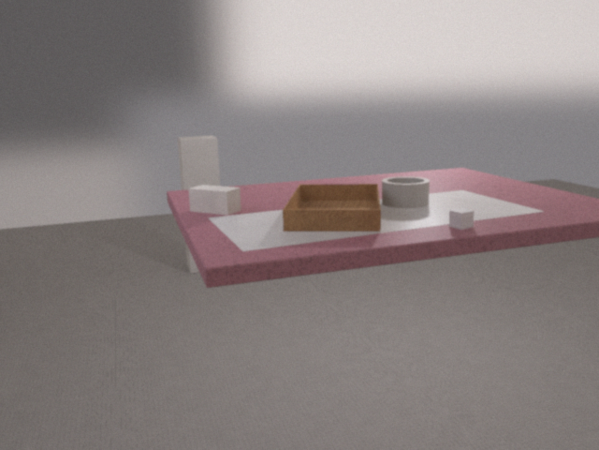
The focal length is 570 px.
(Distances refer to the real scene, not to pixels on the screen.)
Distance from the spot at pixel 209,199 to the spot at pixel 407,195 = 39.4 centimetres
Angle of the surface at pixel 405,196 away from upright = 0°
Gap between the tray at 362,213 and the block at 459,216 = 11.8 centimetres
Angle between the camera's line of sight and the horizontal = 14°
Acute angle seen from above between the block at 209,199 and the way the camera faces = 61°
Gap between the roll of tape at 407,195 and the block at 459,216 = 14.7 centimetres
